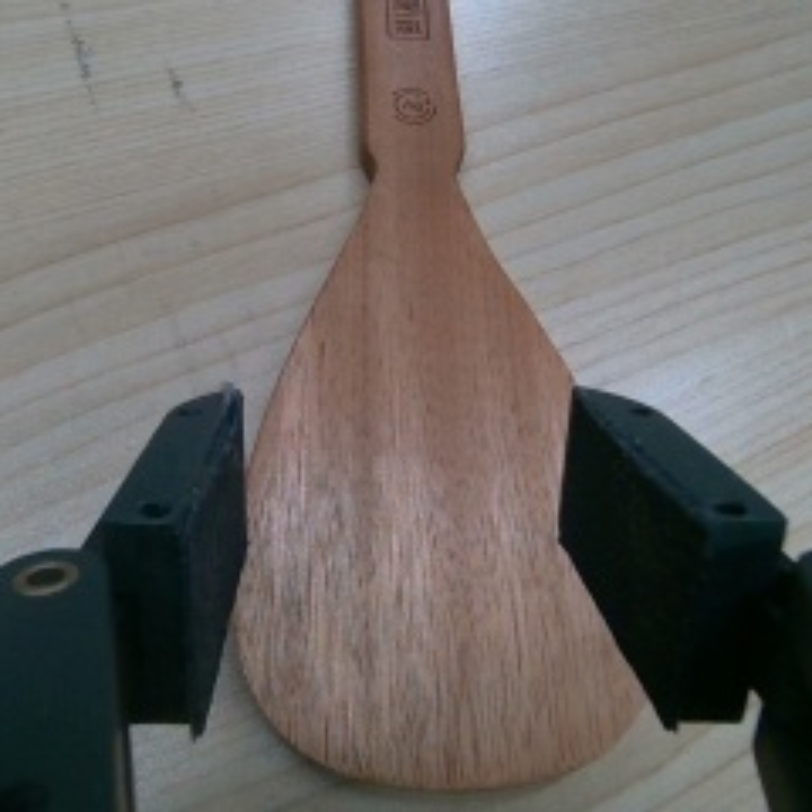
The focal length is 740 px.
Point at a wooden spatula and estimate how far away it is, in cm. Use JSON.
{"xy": [441, 678], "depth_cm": 12.4}
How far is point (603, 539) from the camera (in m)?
0.091
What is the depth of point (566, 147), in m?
0.188
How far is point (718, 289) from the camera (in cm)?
17.3
